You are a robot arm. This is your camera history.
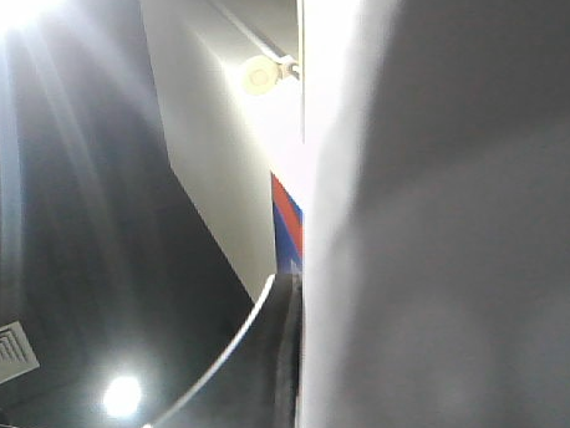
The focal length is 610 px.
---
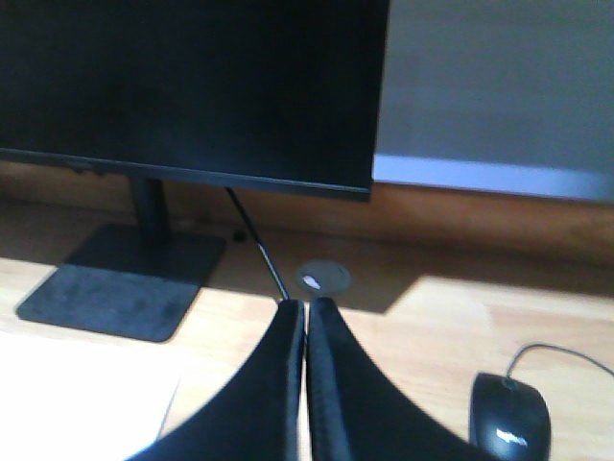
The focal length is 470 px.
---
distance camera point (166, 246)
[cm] 59.8
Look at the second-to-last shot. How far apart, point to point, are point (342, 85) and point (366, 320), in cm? 3.0
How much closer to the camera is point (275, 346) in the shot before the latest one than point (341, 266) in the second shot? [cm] 49.9
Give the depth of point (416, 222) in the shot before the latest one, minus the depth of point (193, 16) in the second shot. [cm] -29.4
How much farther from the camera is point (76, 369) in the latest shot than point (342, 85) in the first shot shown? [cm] 35.4
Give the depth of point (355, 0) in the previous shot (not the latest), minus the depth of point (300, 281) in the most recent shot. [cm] -48.2
